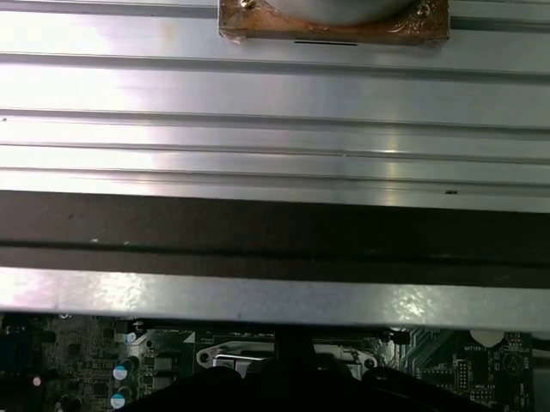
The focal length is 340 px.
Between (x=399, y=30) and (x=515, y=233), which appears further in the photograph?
(x=399, y=30)

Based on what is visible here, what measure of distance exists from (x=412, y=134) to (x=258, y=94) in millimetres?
111

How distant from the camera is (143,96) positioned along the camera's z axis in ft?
0.769

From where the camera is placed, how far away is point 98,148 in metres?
0.236

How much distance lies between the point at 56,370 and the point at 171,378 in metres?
0.067

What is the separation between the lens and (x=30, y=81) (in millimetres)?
234

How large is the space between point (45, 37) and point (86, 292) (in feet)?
0.864

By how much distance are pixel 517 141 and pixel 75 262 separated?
0.284 m

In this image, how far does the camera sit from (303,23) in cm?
22.9

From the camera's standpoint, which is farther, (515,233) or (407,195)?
(407,195)

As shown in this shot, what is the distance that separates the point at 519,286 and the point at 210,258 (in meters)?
0.048

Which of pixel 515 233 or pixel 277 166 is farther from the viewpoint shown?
pixel 277 166

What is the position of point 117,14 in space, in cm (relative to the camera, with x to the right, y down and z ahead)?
(-11.1, -13.9, 24.0)

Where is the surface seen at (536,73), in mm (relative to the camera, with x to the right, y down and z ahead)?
(187, -97, 240)

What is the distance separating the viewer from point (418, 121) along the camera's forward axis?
0.779 feet

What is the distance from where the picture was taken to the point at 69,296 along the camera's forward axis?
5.1 centimetres

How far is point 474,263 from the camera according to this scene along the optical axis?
5.2cm

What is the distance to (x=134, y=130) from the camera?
0.235 m

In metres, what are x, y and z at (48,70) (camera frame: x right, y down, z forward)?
(-0.157, -0.097, 0.235)

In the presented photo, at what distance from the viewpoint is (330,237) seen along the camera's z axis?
2.03 inches
